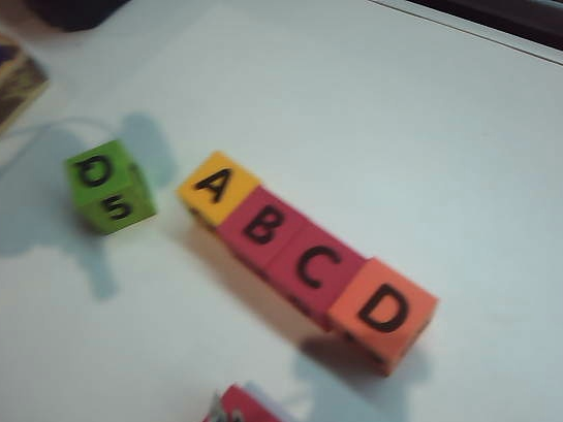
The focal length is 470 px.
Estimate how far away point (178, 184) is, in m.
0.43
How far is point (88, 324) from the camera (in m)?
0.39
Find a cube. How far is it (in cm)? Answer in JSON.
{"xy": [218, 186], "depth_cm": 35.9}
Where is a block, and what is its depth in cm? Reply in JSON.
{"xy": [107, 185], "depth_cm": 37.9}
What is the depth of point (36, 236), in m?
0.43
